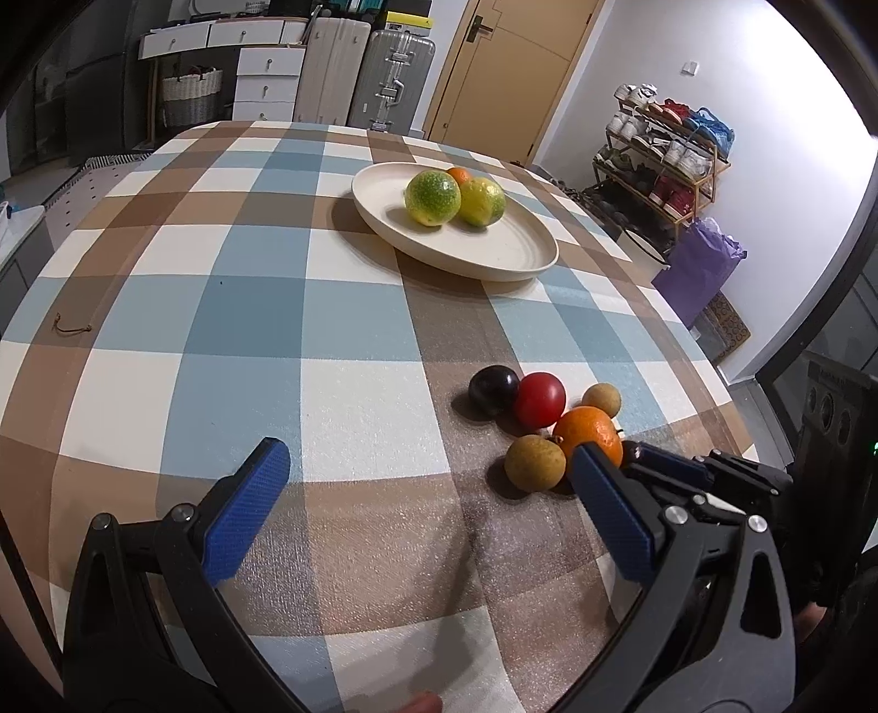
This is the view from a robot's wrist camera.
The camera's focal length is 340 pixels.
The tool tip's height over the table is 24 millimeters.
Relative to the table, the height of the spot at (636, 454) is 25 millimeters.
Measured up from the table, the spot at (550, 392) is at 26 millimeters.
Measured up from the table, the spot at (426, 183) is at 44 millimeters.
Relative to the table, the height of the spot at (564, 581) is 0 millimeters.
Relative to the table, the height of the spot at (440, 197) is 38 millimeters.
